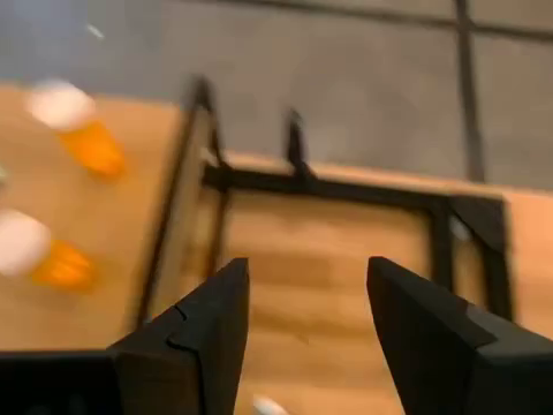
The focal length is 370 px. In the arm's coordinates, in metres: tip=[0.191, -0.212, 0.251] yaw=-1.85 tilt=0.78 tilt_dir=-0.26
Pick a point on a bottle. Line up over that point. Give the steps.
Bottle: at (60, 105)
Spot straight below the gripper: (295, 341)
Error right in the picture ≈ -0.138 m
Error up in the picture ≈ 0.112 m
Picture right, in the arm's axes = (cos(yaw), sin(yaw)) = (cos(-1.85), sin(-1.85)) = (-0.276, -0.961)
Picture up, in the arm's axes = (-sin(yaw), cos(yaw)) = (0.961, -0.276)
Move = error right × picture right + error up × picture up = -0.138 × (-0.276, -0.961) + 0.112 × (0.961, -0.276) = (0.146, 0.102) m
Target = tip + move = (0.191, -0.212) + (0.146, 0.102) = (0.337, -0.110) m
Distance to move = √(0.146² + 0.102²) = 0.178 m
Lined up before moving (within 0.02 m)? 0.178 ≥ 0.02, so no
